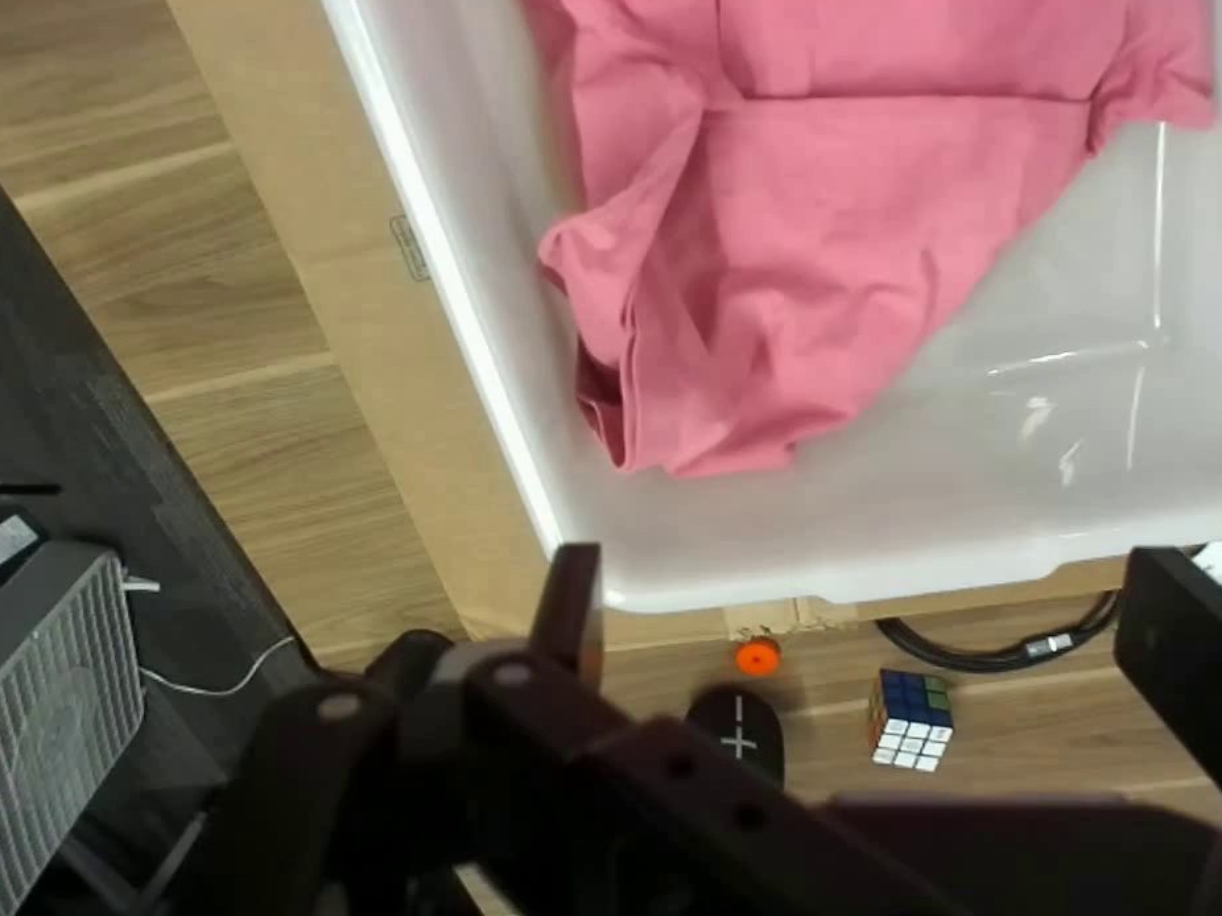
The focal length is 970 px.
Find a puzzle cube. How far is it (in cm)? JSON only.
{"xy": [909, 696], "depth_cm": 84.5}
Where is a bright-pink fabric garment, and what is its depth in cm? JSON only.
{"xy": [839, 119], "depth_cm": 33.3}
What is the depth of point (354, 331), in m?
0.417
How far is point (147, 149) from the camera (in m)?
0.653
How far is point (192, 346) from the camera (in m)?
0.736
